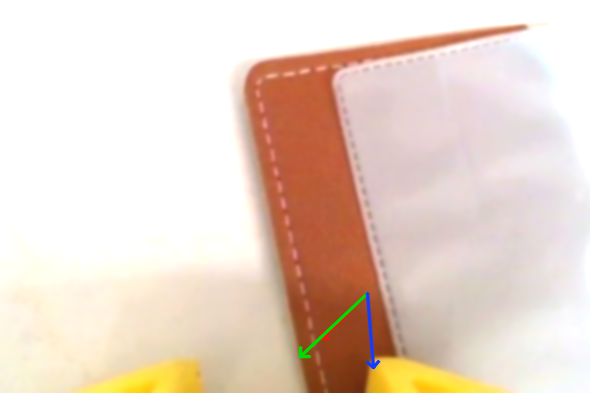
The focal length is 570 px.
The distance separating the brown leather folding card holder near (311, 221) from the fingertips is 0.028 m.
